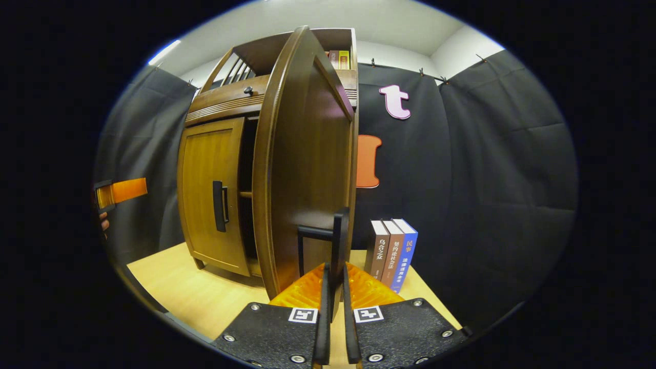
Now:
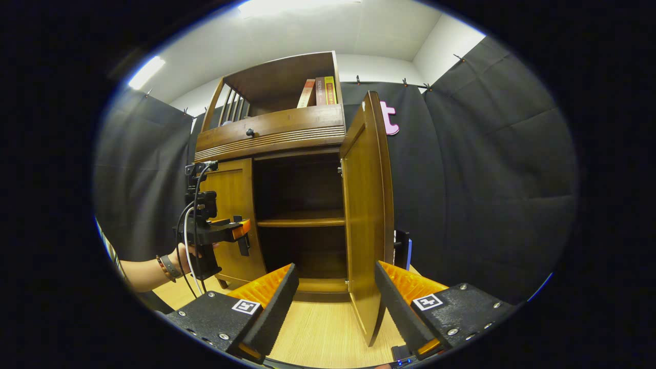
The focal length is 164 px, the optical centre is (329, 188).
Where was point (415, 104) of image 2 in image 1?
[430, 94]
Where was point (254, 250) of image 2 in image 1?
[233, 226]
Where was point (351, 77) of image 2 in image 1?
[367, 59]
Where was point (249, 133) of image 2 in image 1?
[247, 91]
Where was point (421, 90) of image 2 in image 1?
[437, 82]
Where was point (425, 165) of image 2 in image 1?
[433, 155]
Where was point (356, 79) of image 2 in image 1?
[372, 61]
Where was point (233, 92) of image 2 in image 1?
[241, 61]
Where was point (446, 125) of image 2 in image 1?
[459, 119]
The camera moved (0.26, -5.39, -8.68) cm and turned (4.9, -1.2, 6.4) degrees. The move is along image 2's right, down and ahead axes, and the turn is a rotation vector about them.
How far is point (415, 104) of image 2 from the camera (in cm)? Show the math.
In image 1: (430, 94)
Lens distortion: too large to triangulate
Estimated depth ≈ 95.4 cm
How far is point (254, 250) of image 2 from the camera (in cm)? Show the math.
In image 1: (233, 226)
Lens distortion: too large to triangulate
Estimated depth ≈ 48.3 cm
